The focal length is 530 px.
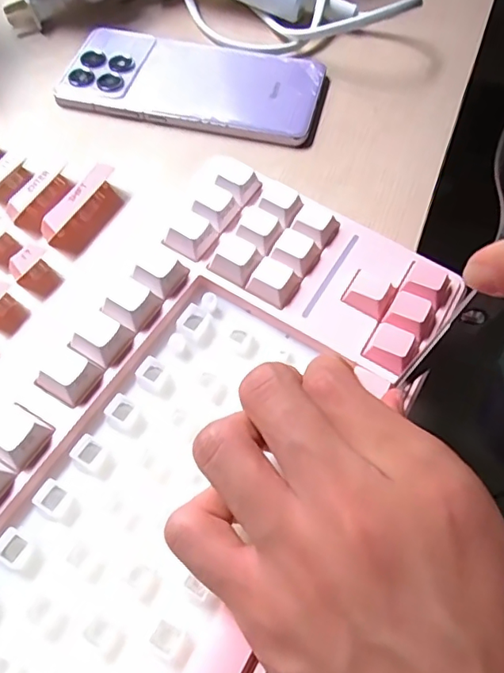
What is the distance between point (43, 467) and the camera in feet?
0.607

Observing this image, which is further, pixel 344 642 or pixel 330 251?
pixel 330 251

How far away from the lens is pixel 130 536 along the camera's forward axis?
0.599ft

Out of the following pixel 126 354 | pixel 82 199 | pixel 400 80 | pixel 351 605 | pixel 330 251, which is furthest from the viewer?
pixel 400 80

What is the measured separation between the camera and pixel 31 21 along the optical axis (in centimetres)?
35.7

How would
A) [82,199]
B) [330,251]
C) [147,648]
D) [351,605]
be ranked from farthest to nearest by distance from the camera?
[82,199] → [330,251] → [147,648] → [351,605]

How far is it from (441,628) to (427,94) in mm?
303

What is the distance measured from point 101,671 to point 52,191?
8.82 inches

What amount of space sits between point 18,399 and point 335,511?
0.406 feet

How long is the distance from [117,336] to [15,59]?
0.256m

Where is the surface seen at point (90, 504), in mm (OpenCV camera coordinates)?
(-57, 59, 186)

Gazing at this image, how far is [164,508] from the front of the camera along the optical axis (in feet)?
0.622

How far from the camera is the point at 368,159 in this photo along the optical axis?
306mm

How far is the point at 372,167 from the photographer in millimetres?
304

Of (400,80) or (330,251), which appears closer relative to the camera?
(330,251)

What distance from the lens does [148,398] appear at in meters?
0.208

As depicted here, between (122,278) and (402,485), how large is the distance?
135 millimetres

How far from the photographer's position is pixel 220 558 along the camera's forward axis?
0.500ft

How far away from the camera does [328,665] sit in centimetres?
13.9

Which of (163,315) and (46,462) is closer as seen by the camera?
(46,462)

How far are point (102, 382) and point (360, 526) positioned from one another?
11.1cm

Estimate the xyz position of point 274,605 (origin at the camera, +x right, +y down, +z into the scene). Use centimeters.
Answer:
(0.6, 7.4, 14.5)

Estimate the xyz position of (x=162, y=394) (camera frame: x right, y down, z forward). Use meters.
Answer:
(-0.036, 0.023, 0.211)
